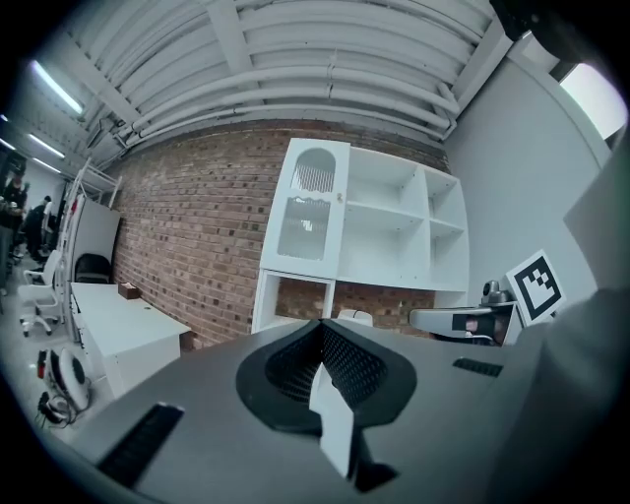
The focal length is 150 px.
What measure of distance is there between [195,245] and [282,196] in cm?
80.0

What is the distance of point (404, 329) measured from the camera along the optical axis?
79.5cm

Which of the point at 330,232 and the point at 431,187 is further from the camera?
the point at 431,187

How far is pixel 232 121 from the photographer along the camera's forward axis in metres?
1.08

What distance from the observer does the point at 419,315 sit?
162 millimetres

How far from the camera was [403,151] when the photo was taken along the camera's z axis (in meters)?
1.00

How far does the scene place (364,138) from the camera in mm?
1018

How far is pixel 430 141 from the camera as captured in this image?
1.03 meters

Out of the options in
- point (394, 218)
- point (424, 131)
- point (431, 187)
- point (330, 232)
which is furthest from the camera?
point (424, 131)

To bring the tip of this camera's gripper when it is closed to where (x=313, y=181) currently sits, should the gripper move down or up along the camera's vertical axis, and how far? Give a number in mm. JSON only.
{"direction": "up", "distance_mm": 346}

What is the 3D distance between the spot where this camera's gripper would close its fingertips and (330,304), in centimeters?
45.9

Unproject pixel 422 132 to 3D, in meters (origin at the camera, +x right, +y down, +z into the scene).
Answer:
(1.030, -1.142, 1.033)

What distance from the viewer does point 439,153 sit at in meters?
1.02

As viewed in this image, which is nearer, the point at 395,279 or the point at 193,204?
the point at 395,279

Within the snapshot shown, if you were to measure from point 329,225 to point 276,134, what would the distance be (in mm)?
1059

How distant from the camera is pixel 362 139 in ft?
3.33

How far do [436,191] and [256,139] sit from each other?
1.42 metres

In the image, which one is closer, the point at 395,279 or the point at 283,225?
the point at 283,225

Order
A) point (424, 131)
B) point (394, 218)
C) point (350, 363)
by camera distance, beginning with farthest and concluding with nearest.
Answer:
point (424, 131) > point (394, 218) > point (350, 363)

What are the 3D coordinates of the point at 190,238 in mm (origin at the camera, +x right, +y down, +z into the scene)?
(-922, -79, 891)

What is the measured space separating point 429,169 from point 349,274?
0.73m

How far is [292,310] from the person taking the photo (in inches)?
32.06

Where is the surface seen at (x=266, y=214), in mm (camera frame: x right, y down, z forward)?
(-326, -229, 915)

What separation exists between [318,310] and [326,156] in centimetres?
81.2

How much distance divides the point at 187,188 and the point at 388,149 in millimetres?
1689

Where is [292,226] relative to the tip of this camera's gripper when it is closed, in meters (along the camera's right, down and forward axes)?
(-0.103, -0.143, 0.469)

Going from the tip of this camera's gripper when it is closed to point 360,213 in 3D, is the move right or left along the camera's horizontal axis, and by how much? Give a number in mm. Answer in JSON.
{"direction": "right", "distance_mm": 199}
